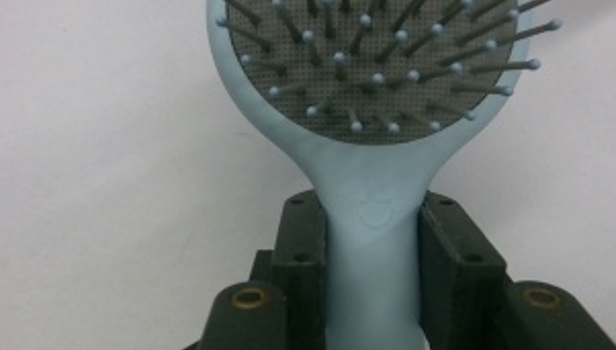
So is point (299, 46) further from the camera than 20 centimeters, would you say? Return a boolean.
false

Find the depth of point (68, 68). (Unit: centimetres)
18.9

Find the depth of point (371, 348). (Unit: centimetres)
8.5

How far is point (156, 260) from me, looking through this camera, in centimetres?
15.6

Compute the norm of the vector from point (156, 260) to point (299, 46). (Unit: centimetres)
10.2

What's the distance to point (144, 144) from the camera position, in centimetres?
17.3

